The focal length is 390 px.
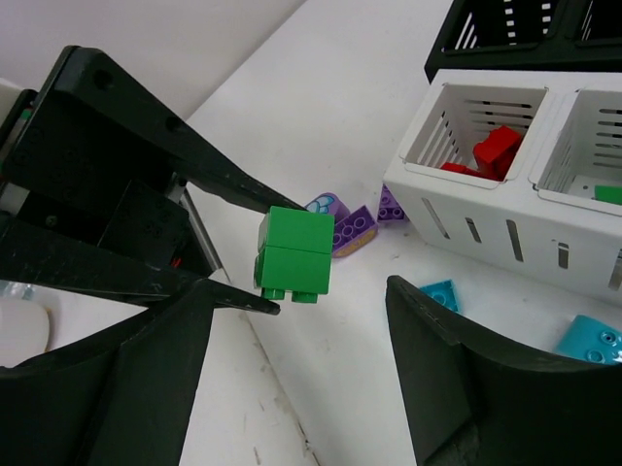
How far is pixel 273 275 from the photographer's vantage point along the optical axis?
0.579ft

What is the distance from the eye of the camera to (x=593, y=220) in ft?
0.684

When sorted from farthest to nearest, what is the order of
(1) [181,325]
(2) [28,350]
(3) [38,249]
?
(2) [28,350] → (3) [38,249] → (1) [181,325]

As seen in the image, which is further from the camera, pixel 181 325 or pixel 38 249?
pixel 38 249

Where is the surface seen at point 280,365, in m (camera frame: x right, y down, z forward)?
(-0.036, 0.142, 0.420)

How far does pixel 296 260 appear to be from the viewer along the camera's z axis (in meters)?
0.180

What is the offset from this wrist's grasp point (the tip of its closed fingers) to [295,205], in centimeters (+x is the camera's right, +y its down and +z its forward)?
(-0.3, -3.5, 4.6)

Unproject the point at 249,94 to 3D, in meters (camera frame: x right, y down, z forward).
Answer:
(-0.113, -0.252, 0.682)

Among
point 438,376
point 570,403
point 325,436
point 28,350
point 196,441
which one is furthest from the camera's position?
point 28,350

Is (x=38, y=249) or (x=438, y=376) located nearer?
(x=438, y=376)

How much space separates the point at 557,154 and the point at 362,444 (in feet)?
0.928

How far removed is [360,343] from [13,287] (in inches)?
28.76

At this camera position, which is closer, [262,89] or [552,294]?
[552,294]

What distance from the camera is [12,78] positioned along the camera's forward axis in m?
0.603

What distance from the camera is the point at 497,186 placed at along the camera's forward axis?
0.244 meters

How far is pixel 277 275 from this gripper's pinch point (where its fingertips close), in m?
0.030

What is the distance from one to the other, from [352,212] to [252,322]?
18.0 cm

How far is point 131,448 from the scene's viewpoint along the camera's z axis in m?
0.082

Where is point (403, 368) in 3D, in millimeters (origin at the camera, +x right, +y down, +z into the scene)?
(29, 42, 121)

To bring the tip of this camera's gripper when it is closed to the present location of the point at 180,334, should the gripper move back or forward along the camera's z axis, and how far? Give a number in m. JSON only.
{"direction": "back", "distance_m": 0.036}

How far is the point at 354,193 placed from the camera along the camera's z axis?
0.468 metres

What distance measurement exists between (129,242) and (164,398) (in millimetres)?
116

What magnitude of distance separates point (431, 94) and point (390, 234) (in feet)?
0.529

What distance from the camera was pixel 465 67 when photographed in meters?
0.300

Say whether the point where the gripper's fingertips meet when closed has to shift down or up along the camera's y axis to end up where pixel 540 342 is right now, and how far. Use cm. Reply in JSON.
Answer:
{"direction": "down", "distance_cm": 6.7}

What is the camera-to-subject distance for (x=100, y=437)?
0.232 feet

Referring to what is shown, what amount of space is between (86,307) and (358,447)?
543mm
